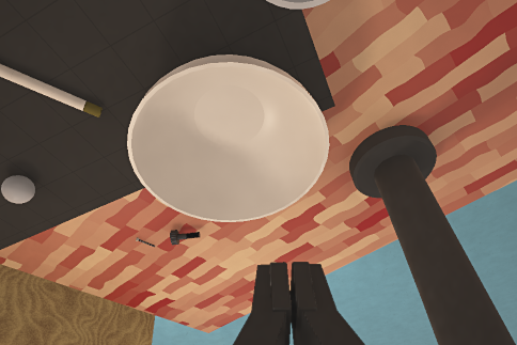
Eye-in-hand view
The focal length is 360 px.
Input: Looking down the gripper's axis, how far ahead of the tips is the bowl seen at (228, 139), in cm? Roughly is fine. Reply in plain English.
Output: Depth-wise, along the approach, the bowl seen at (228, 139) lies in front of the fingers by 25 centimetres.
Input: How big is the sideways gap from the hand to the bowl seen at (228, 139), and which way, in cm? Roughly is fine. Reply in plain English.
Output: To be in line with the bowl seen at (228, 139), the fingertips should slide 4 centimetres left.
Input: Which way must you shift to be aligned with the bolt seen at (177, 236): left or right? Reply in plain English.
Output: To center on the bolt seen at (177, 236), the arm must translate left.
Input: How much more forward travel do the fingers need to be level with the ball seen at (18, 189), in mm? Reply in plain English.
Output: In the gripper's forward direction, the gap from the tips to the ball seen at (18, 189) measures 220 millimetres.
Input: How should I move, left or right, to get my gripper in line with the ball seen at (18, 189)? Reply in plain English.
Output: The ball seen at (18, 189) is positioned to the gripper's left.
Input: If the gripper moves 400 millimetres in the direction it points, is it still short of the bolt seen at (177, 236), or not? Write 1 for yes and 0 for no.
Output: 0
